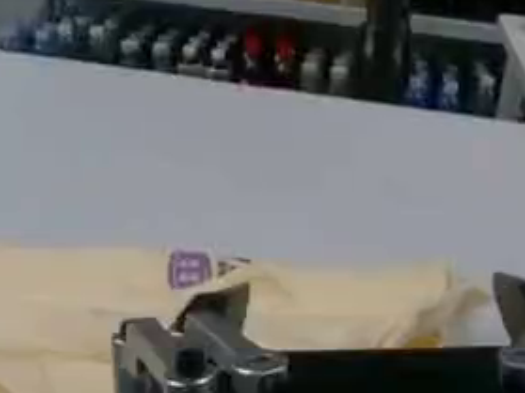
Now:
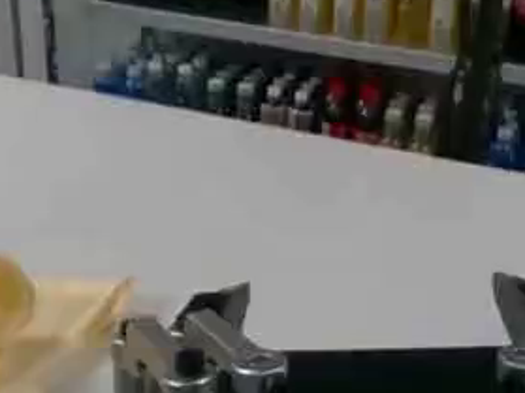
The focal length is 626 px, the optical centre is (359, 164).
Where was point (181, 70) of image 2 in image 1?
[93, 32]
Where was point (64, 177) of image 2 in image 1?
out of view
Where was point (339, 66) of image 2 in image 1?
[253, 23]
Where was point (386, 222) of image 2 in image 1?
[298, 156]
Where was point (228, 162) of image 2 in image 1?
[148, 111]
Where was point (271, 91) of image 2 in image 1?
[187, 50]
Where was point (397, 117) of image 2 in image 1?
[313, 70]
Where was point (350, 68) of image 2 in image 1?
[264, 24]
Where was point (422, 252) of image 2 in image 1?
[330, 179]
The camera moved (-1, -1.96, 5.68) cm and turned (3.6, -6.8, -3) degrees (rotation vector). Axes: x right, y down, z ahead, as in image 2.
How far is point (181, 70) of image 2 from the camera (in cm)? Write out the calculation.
In image 1: (93, 32)
Lens distortion: small
With the camera's turn undone = (93, 32) rotated by (-3.6, 6.8, 3) degrees = (185, 66)
Disparity in x = 185 - 181 = 4 px, too small to triangulate
Depth by eye: about 147.3 cm
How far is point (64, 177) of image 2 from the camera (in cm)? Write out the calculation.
In image 1: out of view, so can't triangulate
Depth by eye: about 51.0 cm
